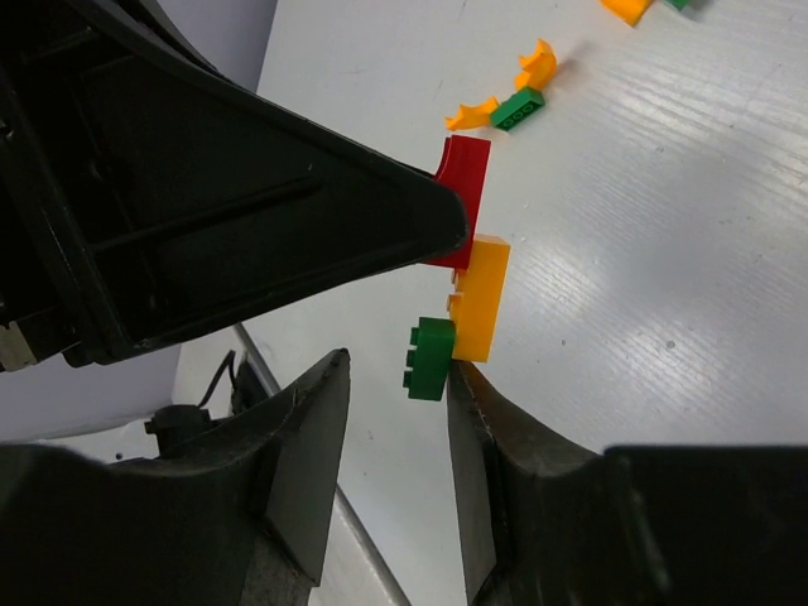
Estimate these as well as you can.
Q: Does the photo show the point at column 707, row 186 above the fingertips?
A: Yes.
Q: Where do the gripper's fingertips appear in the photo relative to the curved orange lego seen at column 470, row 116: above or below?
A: In the photo, the gripper's fingertips are below the curved orange lego seen at column 470, row 116.
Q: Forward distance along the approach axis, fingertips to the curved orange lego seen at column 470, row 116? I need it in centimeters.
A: Around 21.8cm forward.
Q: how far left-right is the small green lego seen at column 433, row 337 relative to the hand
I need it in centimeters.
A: 1.0cm right or so.
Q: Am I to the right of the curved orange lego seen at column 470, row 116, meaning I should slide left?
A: No
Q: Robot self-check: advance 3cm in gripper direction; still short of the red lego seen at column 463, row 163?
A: No
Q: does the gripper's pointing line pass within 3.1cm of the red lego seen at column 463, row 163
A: No
